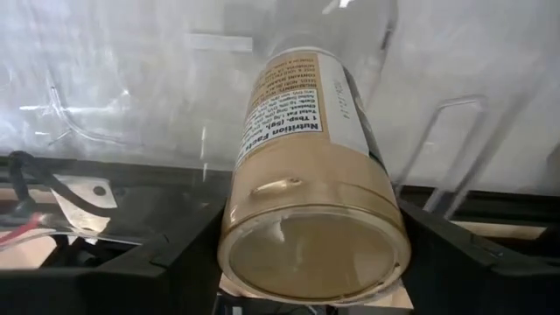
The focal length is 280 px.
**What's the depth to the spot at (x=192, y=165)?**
24.2 cm

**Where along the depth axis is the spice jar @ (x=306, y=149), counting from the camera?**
8.8 cm

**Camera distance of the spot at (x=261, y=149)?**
9.5 cm

